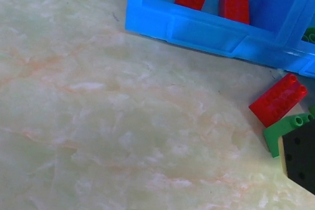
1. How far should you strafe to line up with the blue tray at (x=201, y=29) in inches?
Right: 0.3 inches
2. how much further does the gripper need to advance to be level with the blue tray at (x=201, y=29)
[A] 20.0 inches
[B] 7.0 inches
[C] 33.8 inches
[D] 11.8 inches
[B] 7.0 inches
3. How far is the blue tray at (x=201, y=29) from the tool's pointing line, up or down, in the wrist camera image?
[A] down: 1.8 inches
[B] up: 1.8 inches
[B] up: 1.8 inches
